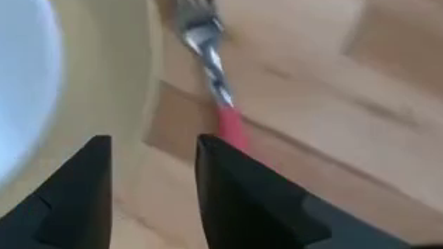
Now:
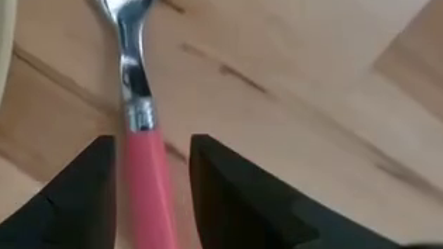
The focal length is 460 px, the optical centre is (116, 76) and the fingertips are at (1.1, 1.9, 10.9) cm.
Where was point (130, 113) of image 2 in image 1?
[217, 100]
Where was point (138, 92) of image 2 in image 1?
[222, 87]
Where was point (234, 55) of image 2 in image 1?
[269, 61]
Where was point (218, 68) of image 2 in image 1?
[263, 69]
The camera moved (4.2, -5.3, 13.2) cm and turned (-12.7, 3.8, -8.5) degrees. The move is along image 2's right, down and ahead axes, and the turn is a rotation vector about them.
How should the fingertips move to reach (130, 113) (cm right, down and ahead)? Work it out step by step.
Same point in image 1: (217, 100)
Lens distortion: small
Without the rotation = (217, 100) rotated by (12.7, -3.8, 8.5) degrees = (189, 10)
Shift in y = 10 - 113 = -103 px
Pixels from centre = 10 - 76 = -66 px
Depth = (focal length * move down - pixels from centre * move ahead) / shift = (460 * (-5.3) - (-66) * 13.2) / (-103) = (-2438 - (-871.2)) / (-103) = -1566.8 / (-103) = 15.2 cm
Right of the camera = (x - centre x) * depth / focal length = (130 - 116) * 15.2 / 460 = 0.5 cm
Down from the camera = (y - centre y) * depth / focal length = (113 - 76) * 15.2 / 460 = 1.2 cm
From the fingertips = (right, down, depth) - fingertips = (0.5, 1.2, 15.2) - (1.1, 1.9, 10.9) = (-0.6, -0.7, 4.3) cm
Between the fingers? no
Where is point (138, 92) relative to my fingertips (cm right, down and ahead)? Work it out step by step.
Same point in image 1: (222, 87)
Lens distortion: small
Without the rotation = (222, 87) rotated by (12.7, -3.8, 8.5) degrees = (197, -2)
Shift in y = -2 - 92 = -94 px
Pixels from centre = -2 - 76 = -78 px
Depth = (focal length * move down - pixels from centre * move ahead) / shift = (460 * (-5.3) - (-78) * 13.2) / (-94) = (-2438 - (-1029.6)) / (-94) = -1408.4 / (-94) = 15.0 cm
Right of the camera = (x - centre x) * depth / focal length = (138 - 116) * 15.0 / 460 = 0.7 cm
Down from the camera = (y - centre y) * depth / focal length = (92 - 76) * 15.0 / 460 = 0.5 cm
From the fingertips = (right, down, depth) - fingertips = (0.7, 0.5, 15.0) - (1.1, 1.9, 10.9) = (-0.4, -1.4, 4.1) cm
Between the fingers? no
